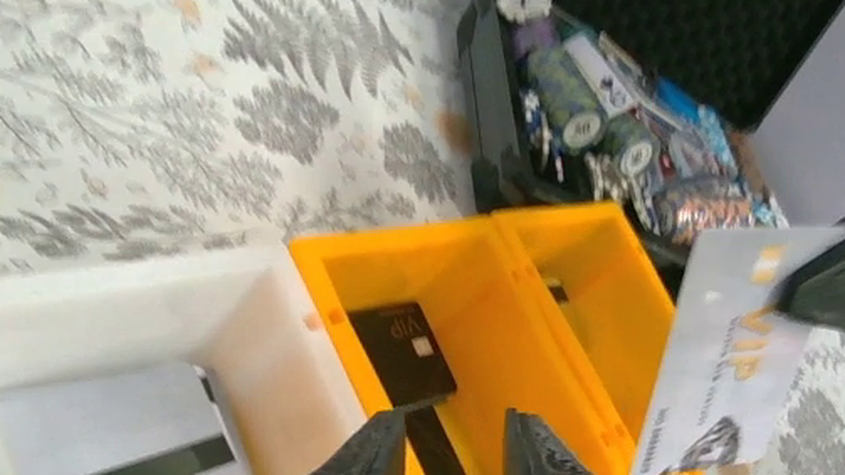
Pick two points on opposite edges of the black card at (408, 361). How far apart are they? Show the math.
Actual span ~ 5.5 cm
Opposite edges: (381, 307), (430, 405)
Apparent span = sqrt((430 - 381)**2 + (405 - 307)**2) = 110 px
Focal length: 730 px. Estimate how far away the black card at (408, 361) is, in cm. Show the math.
Distance = focal length * actual span / apparent span = 730 * 5.5 / 110 = 36.5 cm
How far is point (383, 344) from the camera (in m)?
0.360
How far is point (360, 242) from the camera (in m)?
0.296
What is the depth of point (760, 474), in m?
0.558
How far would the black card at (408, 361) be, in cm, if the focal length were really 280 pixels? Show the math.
Distance = focal length * actual span / apparent span = 280 * 5.5 / 110 = 14.0 cm
